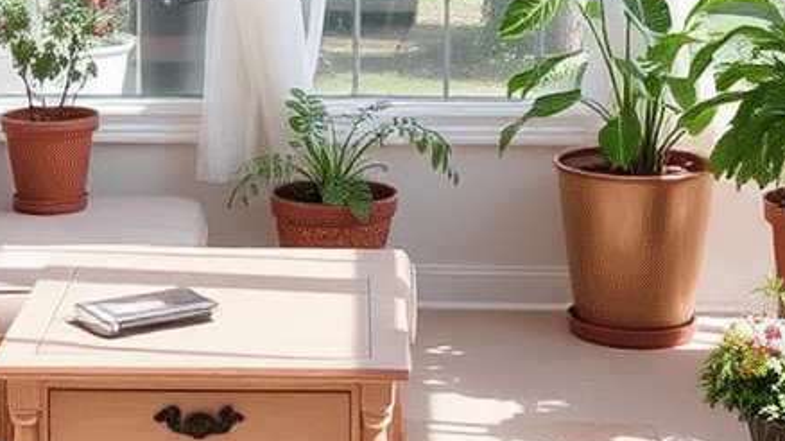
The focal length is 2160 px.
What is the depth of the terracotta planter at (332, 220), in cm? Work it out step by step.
Edges: (272, 215), (395, 215)
Physical size: about 32.7 cm
Size in the image = 395 - 272 = 123 px
Distance from the camera = focal length * physical size / size in the image = 2160 * 32.7 / 123 = 574.2 cm
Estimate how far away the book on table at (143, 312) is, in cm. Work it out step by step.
Edges: (75, 323), (212, 299)
Physical size: about 27.4 cm
Size in the image = sqrt((212 - 75)^2 + (323 - 299)^2) = 139 px
Distance from the camera = focal length * physical size / size in the image = 2160 * 27.4 / 139 = 425.8 cm
